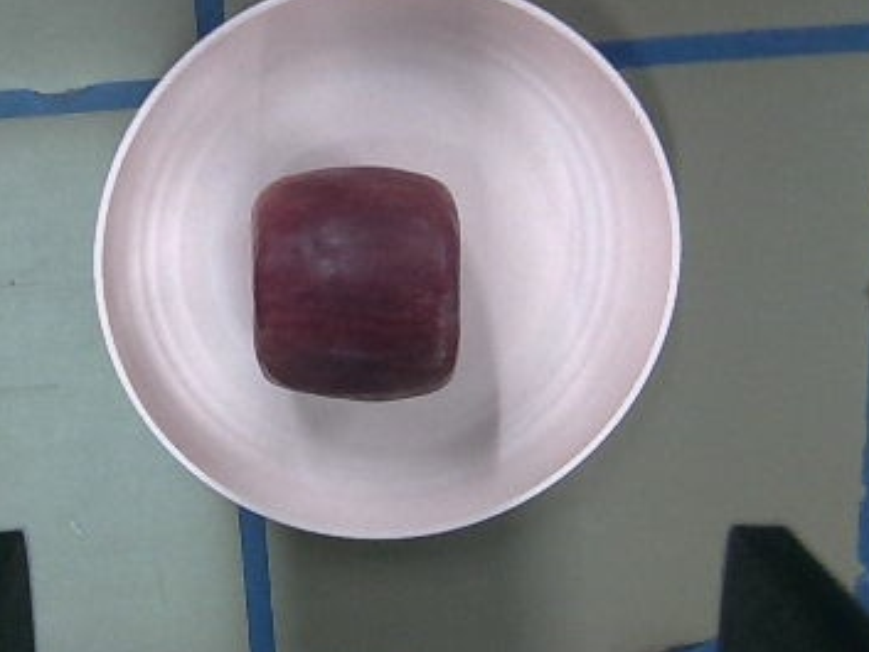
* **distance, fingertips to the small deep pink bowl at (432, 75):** 26 cm
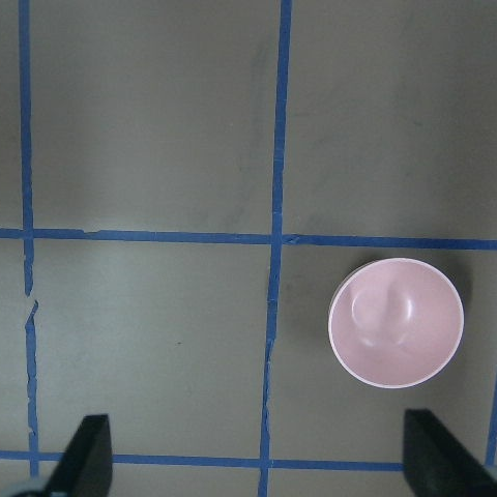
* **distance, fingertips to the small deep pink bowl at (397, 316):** 36 cm
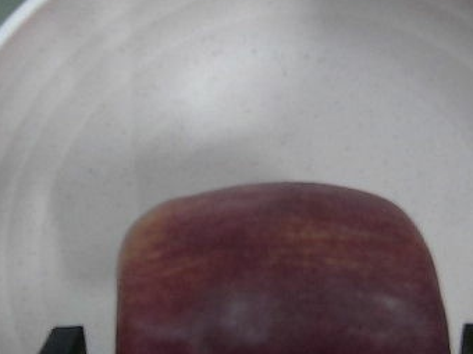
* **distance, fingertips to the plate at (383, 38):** 8 cm
